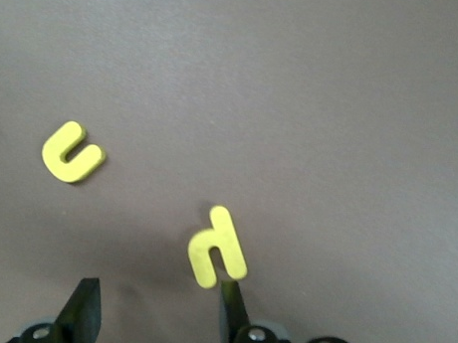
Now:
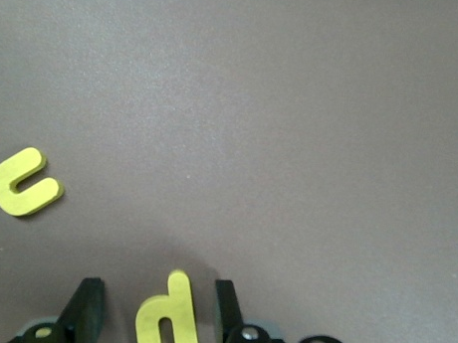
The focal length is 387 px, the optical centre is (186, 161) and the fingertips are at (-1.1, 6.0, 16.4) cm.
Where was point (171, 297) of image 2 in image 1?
[216, 229]
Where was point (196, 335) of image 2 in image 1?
[243, 258]
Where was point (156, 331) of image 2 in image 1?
[208, 259]
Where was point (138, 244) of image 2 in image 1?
[179, 189]
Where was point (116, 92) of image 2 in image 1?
[134, 58]
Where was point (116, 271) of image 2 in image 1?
[164, 216]
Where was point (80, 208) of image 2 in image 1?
[122, 166]
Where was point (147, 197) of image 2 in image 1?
[179, 146]
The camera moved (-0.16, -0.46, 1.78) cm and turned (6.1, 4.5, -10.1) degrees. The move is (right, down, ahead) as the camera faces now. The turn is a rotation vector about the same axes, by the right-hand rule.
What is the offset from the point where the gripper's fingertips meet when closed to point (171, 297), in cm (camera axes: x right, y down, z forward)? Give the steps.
Match in image 1: (216, 229)
Lens distortion: small, but the parallax is too slight for a reliable depth
Depth by eye ≈ 15.2 cm
Right of the camera = (x - centre x) × depth / focal length = (171 - 186) × 15.2 / 387 = -0.6 cm
Down from the camera = (y - centre y) × depth / focal length = (297 - 161) × 15.2 / 387 = 5.3 cm
Offset = (right, down, depth) - fingertips = (-0.6, 5.3, 15.2) - (-1.1, 6.0, 16.4) = (0.5, -0.7, -1.2) cm
Would the fingertips close on that exact spot? yes
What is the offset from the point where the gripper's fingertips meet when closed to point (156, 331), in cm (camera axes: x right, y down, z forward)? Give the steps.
Match in image 1: (208, 259)
Lens distortion: small
With the camera's turn undone = (208, 259) rotated by (-6.1, -4.5, 10.1) degrees = (156, 304)
Parallax in y = 304 - 331 = -27 px
Pixels from centre = 304 - 161 = 143 px
Depth = (focal length × move down - pixels from centre × move ahead) / parallax = (387 × (-0.46) - 143 × 1.78) / (-27) = (-178.02 - 254.54) / (-27) = -432.56 / (-27) = 16.0 cm
Right of the camera = (x - centre x) × depth / focal length = (156 - 186) × 16.0 / 387 = -1.2 cm
Down from the camera = (y - centre y) × depth / focal length = (331 - 161) × 16.0 / 387 = 7.0 cm
Offset = (right, down, depth) - fingertips = (-1.2, 7.0, 16.0) - (-1.1, 6.0, 16.4) = (-0.1, 1.0, -0.4) cm
Would the fingertips close on that exact spot? maybe
